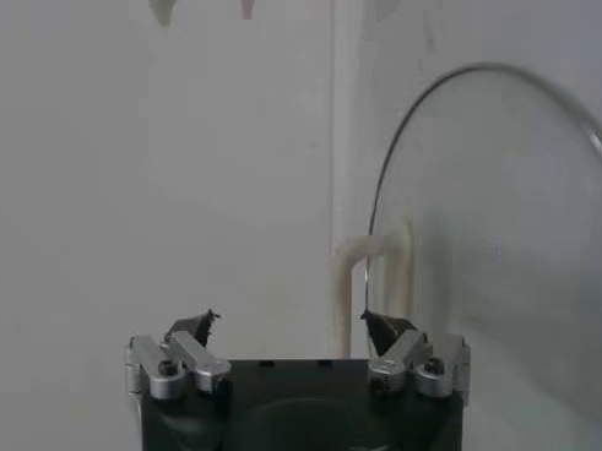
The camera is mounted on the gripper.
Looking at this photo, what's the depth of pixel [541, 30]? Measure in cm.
18.5 cm
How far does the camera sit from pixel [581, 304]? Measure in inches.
6.3 in
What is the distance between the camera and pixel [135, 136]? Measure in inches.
21.5 in
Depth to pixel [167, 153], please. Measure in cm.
55.6 cm
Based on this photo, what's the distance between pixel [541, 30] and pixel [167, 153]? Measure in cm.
47.4 cm
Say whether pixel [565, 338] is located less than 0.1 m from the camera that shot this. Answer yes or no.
No
